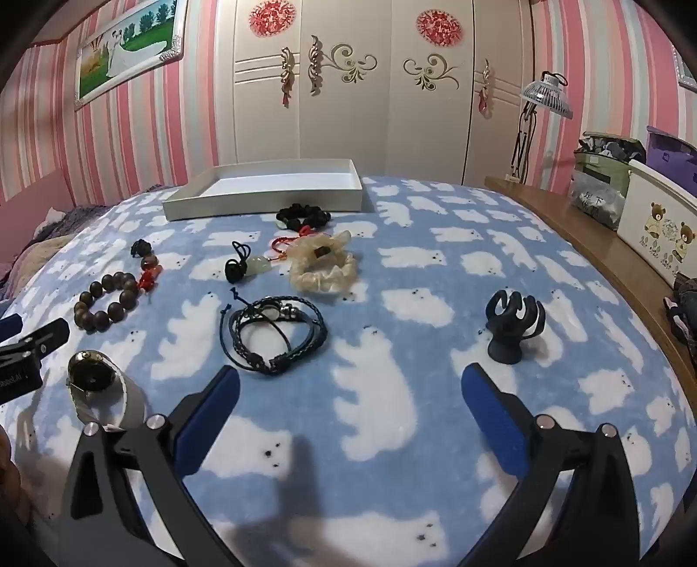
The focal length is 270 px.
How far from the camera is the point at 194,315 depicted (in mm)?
203

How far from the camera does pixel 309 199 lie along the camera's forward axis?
0.371 meters

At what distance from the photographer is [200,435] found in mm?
68

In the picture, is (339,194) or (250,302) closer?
(250,302)

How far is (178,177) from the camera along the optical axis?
164.7 centimetres

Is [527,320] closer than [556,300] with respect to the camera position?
Yes

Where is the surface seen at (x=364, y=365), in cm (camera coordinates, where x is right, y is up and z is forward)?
(1.0, -5.3, 17.5)

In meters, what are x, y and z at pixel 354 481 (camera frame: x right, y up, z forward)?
(0.003, -0.101, 0.112)

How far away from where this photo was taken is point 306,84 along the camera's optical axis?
3.014 ft

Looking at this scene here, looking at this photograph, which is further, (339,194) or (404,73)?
(404,73)

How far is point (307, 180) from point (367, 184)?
0.122 metres

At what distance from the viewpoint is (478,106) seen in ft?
3.159

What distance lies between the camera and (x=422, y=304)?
0.228m

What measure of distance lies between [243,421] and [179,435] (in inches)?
3.36

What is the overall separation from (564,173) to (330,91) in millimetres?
1153

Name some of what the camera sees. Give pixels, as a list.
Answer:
- watch (94, 375)

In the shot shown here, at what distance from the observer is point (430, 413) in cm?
14.5

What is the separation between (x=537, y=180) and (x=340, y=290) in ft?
4.734
